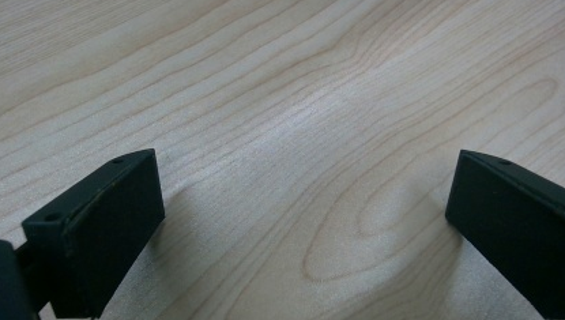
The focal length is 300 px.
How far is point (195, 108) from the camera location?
124 millimetres

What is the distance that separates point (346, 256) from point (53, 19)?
0.570 ft

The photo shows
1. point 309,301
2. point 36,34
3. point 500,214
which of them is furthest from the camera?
point 36,34

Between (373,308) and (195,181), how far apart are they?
75mm

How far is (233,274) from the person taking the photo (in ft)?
0.32

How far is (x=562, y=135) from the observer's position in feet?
0.40

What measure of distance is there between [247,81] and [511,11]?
0.453 ft

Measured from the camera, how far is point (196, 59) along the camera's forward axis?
134 millimetres

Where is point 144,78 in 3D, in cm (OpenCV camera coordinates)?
(-6.1, -3.6, 13.0)

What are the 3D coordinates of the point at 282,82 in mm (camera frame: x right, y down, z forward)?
(0, -34, 130)

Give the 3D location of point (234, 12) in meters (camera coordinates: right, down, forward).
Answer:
(-0.023, -0.072, 0.143)

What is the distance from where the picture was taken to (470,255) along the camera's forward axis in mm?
97

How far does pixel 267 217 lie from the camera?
4.18 inches

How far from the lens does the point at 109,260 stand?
61mm

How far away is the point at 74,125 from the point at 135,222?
7.5 centimetres

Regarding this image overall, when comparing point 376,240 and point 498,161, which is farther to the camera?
point 376,240

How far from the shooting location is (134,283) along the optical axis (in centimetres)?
8.3

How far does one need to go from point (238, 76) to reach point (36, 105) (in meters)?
0.09

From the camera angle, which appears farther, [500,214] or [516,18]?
[516,18]

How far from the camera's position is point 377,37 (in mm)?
142

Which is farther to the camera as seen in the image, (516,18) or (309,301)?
(516,18)

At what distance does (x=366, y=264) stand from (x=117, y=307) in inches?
3.02

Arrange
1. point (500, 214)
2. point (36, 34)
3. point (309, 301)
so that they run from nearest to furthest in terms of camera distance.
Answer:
point (500, 214)
point (309, 301)
point (36, 34)
